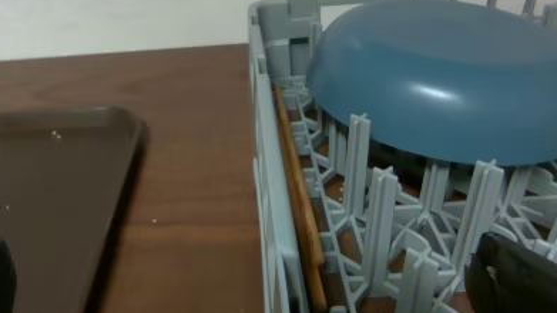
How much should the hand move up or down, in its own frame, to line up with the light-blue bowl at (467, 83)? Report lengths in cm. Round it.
down by 3

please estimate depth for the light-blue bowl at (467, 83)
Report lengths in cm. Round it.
27

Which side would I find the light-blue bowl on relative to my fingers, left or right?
right

